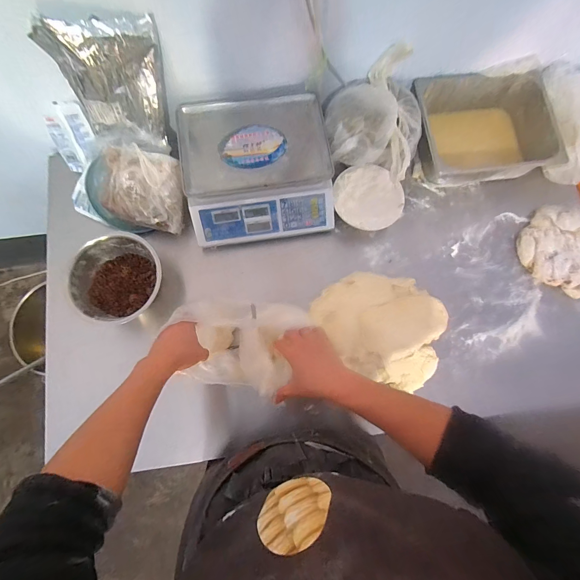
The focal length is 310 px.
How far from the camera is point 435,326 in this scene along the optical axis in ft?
2.339

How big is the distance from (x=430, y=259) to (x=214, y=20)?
0.694 metres

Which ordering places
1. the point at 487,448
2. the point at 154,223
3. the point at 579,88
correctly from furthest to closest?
the point at 579,88 → the point at 154,223 → the point at 487,448

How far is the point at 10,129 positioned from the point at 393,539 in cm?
194.8

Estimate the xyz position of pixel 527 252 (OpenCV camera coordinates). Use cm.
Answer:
(58.8, -9.2, 76.8)

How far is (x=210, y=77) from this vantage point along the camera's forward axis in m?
0.681

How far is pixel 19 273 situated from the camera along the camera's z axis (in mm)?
1636

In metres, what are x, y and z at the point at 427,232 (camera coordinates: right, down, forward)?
(0.352, -0.146, 0.796)

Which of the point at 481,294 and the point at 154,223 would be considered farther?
the point at 481,294

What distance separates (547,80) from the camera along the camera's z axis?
77.4 centimetres

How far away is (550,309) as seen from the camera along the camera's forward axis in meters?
0.777

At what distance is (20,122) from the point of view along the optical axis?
1.364m

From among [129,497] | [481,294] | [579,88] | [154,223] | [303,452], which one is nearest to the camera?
[303,452]

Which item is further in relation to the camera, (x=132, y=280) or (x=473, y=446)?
(x=132, y=280)

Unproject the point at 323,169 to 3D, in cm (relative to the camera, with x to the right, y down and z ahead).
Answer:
(7.4, -27.0, 69.4)

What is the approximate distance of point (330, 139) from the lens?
71.2 centimetres

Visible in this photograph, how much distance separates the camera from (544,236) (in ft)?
2.499

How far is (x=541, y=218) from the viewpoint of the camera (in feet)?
2.609

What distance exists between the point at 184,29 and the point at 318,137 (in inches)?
13.11

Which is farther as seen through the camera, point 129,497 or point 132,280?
point 129,497

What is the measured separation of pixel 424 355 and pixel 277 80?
69.1 centimetres

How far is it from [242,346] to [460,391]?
0.516 metres

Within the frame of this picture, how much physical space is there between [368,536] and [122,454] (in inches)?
11.85
